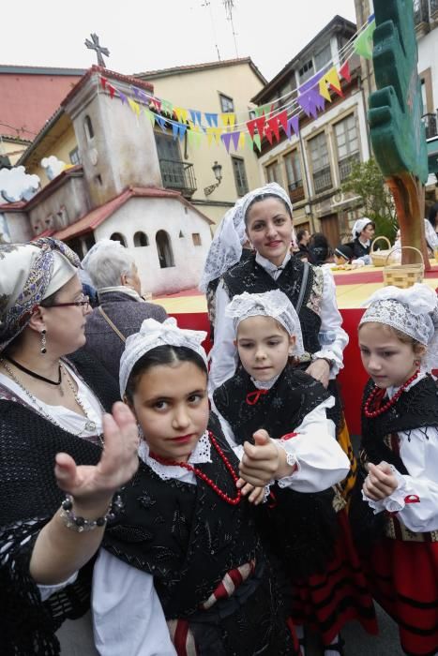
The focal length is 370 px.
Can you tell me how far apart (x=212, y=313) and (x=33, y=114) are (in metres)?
21.0

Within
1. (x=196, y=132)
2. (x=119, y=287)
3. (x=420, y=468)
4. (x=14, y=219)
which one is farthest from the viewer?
(x=14, y=219)

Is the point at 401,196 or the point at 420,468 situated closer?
the point at 420,468

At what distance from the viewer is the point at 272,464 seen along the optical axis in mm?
1062

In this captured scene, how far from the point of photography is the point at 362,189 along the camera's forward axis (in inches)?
449

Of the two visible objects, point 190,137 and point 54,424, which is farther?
point 190,137

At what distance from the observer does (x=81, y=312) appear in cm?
145

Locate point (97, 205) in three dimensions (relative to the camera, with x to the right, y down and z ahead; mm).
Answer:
(-3566, -3580, 10742)

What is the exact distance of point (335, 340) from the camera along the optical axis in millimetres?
2096

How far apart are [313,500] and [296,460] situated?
1.19 feet

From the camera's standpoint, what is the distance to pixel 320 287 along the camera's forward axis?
6.81ft

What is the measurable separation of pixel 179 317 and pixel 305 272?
235 centimetres

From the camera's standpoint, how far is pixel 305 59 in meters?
16.2

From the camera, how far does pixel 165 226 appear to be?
36.3 feet

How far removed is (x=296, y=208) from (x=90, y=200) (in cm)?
1145

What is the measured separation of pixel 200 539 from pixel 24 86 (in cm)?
2337

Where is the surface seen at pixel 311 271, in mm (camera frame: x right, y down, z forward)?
(533, -326, 2107)

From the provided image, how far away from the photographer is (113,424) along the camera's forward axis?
0.71 metres

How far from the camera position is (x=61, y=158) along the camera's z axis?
13094mm

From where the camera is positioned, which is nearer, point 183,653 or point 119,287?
point 183,653

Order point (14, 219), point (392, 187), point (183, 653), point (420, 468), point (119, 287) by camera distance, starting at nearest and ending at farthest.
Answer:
point (183, 653) < point (420, 468) < point (119, 287) < point (392, 187) < point (14, 219)

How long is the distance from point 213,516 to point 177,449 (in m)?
0.26

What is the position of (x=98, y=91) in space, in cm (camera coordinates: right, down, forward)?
(-305, -602, 934)
